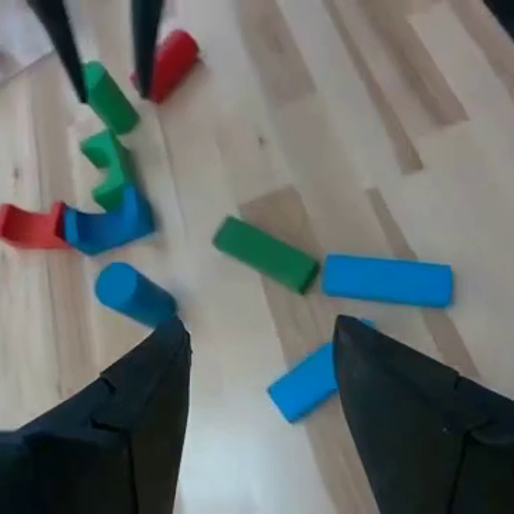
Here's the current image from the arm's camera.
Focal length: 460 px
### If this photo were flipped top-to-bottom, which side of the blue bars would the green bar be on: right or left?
Left

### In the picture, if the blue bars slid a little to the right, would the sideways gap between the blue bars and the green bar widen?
Yes

